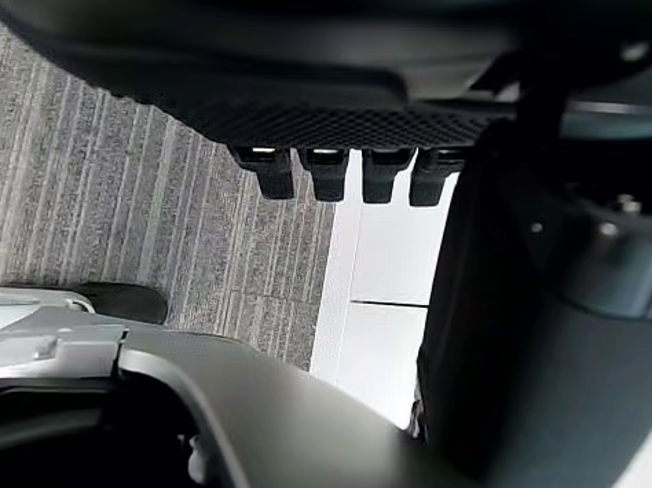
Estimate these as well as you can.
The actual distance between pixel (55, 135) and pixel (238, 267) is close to 27 cm.
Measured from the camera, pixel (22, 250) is 52 cm away.
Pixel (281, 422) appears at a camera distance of 6 cm.
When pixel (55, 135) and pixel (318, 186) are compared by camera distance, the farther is pixel (55, 135).
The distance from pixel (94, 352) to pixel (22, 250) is 53 cm.
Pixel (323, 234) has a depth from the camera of 70 cm.
